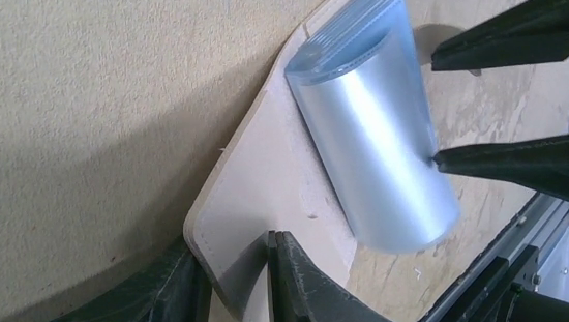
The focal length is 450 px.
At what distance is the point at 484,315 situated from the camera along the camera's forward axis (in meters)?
0.380

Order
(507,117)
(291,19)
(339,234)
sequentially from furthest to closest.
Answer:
(507,117)
(339,234)
(291,19)

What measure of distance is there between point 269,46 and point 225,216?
0.219 feet

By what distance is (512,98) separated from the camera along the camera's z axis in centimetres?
38.7

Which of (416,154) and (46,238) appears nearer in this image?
(46,238)

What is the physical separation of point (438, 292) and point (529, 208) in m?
0.224

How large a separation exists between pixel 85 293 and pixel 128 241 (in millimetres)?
19

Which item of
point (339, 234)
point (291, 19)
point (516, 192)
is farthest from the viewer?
point (516, 192)

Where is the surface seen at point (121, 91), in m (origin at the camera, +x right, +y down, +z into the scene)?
(-0.046, -0.020, 0.124)

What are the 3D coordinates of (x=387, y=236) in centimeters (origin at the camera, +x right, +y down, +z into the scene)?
(4.5, 3.3, 19.8)

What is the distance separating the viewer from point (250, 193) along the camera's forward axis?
0.149 meters

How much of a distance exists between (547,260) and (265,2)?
1.823ft

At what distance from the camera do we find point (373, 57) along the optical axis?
0.160m

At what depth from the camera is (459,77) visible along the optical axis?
11.75 inches

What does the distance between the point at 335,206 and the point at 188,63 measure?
0.322ft

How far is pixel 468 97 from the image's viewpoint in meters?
0.314

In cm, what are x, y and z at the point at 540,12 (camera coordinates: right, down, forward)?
(8.6, -5.0, 15.5)

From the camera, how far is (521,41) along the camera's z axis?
0.169 m

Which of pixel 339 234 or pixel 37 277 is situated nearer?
pixel 37 277

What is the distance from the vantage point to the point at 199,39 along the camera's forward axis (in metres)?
0.141

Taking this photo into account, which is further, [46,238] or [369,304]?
[369,304]

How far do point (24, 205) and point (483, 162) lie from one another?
5.84 inches

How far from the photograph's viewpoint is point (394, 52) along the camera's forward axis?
0.548 ft
